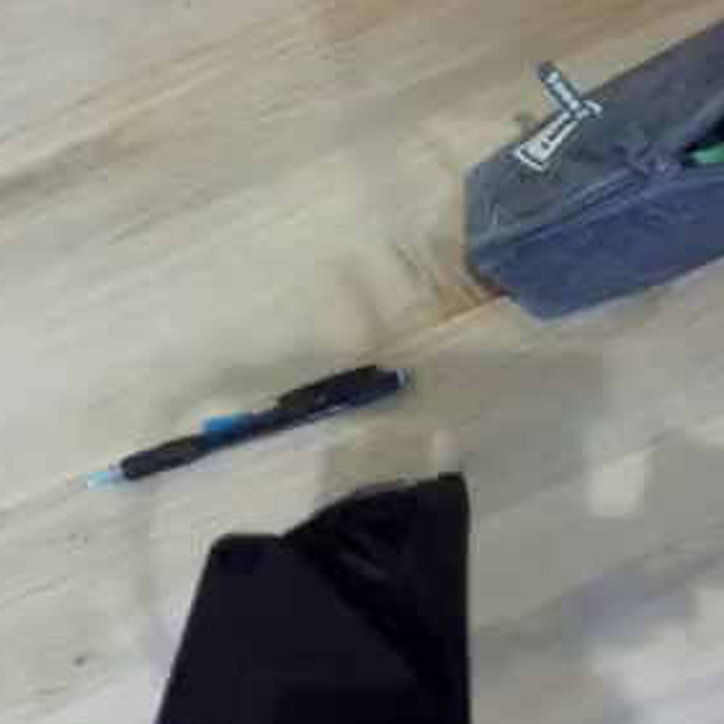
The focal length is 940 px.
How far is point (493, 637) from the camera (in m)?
0.433
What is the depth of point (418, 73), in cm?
43.2
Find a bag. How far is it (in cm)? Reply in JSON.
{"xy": [601, 212], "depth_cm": 35.8}
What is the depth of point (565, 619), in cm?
43.6
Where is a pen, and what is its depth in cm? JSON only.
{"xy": [362, 385], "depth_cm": 42.1}
